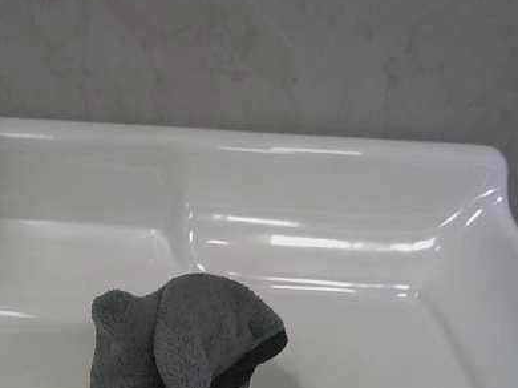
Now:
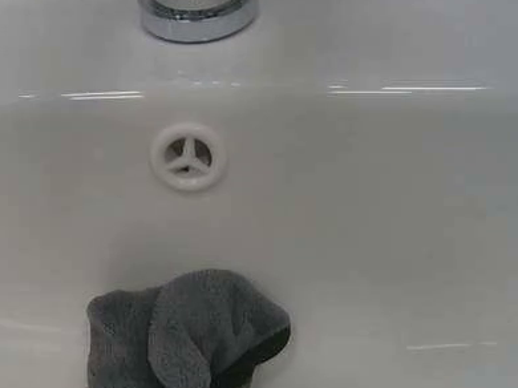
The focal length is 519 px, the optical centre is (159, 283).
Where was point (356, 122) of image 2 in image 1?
out of view
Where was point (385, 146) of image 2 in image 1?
out of view
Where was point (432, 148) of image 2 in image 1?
[16, 343]
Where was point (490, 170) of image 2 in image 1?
[51, 356]
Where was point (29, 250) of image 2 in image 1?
out of view
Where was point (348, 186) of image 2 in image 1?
out of view
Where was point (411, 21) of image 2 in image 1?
[22, 265]
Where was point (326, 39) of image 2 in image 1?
out of view
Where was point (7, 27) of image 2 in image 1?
out of view
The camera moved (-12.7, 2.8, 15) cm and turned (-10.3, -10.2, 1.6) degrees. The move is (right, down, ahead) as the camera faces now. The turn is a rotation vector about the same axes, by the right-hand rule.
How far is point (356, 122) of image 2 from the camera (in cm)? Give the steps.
Match in image 1: out of view, so can't triangulate
Depth ≈ 18.3 cm
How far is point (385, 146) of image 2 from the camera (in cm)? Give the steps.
Match in image 1: out of view, so can't triangulate
Depth ≈ 18.5 cm
